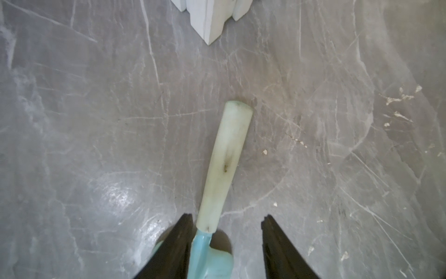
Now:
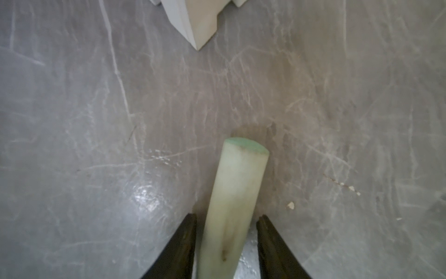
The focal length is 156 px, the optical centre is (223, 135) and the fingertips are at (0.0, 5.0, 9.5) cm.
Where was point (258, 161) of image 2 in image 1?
[247, 113]
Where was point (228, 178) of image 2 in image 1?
[228, 122]
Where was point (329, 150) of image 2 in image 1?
[289, 117]
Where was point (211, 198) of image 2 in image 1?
[217, 136]
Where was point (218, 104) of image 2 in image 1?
[220, 82]
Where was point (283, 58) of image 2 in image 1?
[262, 57]
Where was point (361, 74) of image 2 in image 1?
[309, 72]
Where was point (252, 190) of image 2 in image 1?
[243, 130]
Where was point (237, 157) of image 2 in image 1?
[234, 109]
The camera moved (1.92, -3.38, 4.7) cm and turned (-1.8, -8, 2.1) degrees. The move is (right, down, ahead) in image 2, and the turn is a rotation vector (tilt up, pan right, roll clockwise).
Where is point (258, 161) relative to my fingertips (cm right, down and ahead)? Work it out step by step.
Same point in image 1: (247, 113)
Lens distortion: small, but non-square pixels can throw off triangulation
Depth by eye ≈ 7.8 cm
Right of the camera = (x - centre x) * depth / focal length = (258 - 223) * 7.8 / 156 = 1.8 cm
Down from the camera = (y - centre y) * depth / focal length = (161 - 135) * 7.8 / 156 = 1.3 cm
Offset = (right, down, depth) - fingertips = (1.8, 1.3, 7.8) - (0.0, 5.0, 9.5) = (1.8, -3.7, -1.7) cm
Between the fingers? no
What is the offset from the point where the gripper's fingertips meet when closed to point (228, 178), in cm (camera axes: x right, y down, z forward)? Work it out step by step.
Same point in image 1: (228, 122)
Lens distortion: small
With the camera's turn undone = (228, 122) rotated by (1.8, 8, -2.1) degrees = (250, 116)
Shift in y = 116 - 178 = -62 px
Pixels from centre = 116 - 135 = -19 px
Depth = (focal length * move down - pixels from centre * move ahead) / shift = (156 * (-3.38) - (-19) * 4.7) / (-62) = (-527.28 - (-89.3)) / (-62) = -437.98 / (-62) = 7.1 cm
Right of the camera = (x - centre x) * depth / focal length = (228 - 223) * 7.1 / 156 = 0.2 cm
Down from the camera = (y - centre y) * depth / focal length = (178 - 135) * 7.1 / 156 = 2.0 cm
Offset = (right, down, depth) - fingertips = (0.2, 2.0, 7.1) - (0.0, 5.0, 9.5) = (0.2, -3.0, -2.4) cm
Between the fingers? no
